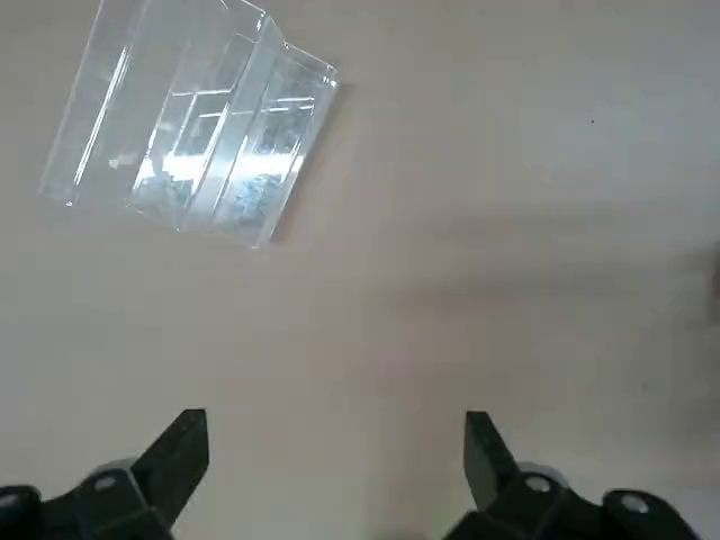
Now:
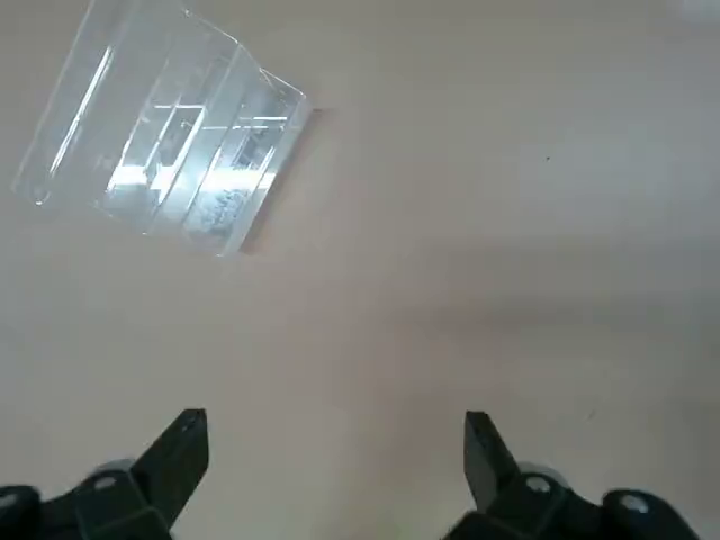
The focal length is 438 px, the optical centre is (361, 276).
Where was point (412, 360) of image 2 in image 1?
[459, 343]
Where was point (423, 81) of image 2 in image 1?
[459, 47]
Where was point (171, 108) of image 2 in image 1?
[194, 95]
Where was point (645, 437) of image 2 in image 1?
[705, 409]
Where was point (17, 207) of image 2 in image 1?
[41, 209]
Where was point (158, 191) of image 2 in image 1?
[189, 183]
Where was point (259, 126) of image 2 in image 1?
[287, 108]
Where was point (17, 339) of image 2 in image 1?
[53, 344]
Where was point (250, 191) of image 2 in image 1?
[282, 177]
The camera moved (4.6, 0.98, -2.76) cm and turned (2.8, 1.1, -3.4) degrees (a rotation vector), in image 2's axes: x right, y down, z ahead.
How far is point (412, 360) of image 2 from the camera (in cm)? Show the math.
In image 1: (459, 343)
Lens distortion: small
Without the rotation = (459, 343) rotated by (-2.8, -1.1, 3.4) degrees = (446, 370)
Disparity in x = 446 - 412 = 34 px
Pixels from centre = 446 - 361 = 85 px
Depth = (focal length · move right - pixels from centre · move ahead) / disparity = (438 · 4.6 - 85 · (-2.76)) / 34 = (2014.8 - (-234.6)) / 34 = 2249.4 / 34 = 66.2 cm
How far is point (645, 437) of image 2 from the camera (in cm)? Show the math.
In image 1: (705, 409)
Lens distortion: small
Without the rotation = (705, 409) rotated by (-2.8, -1.1, 3.4) degrees = (688, 451)
Disparity in x = 688 - 645 = 43 px
Pixels from centre = 688 - 361 = 327 px
Depth = (focal length · move right - pixels from centre · move ahead) / disparity = (438 · 4.6 - 327 · (-2.76)) / 43 = (2014.8 - (-902.52)) / 43 = 2917.32 / 43 = 67.8 cm
